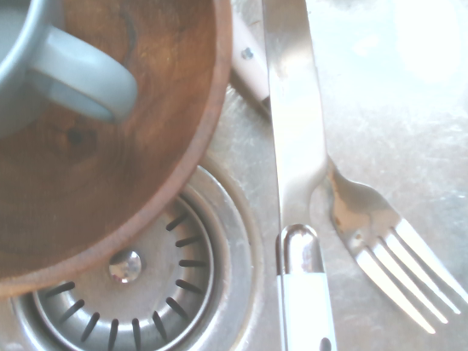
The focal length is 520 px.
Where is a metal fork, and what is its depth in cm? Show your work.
Pixel: (370, 227)
Endpoints: (360, 265), (408, 224)
Apparent size = √((408 - 360)² + (265 - 224)²) = 63 px
Real size ≈ 2.7 cm
Depth = focal length · real size / apparent size = 520 · 2.7 / 63 = 22.3 cm
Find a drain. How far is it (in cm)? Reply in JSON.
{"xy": [141, 302], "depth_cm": 23.0}
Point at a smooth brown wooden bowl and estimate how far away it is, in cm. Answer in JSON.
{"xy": [26, 210], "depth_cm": 19.8}
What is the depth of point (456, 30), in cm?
22.8
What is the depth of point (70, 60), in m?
0.137
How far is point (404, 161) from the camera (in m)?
0.224
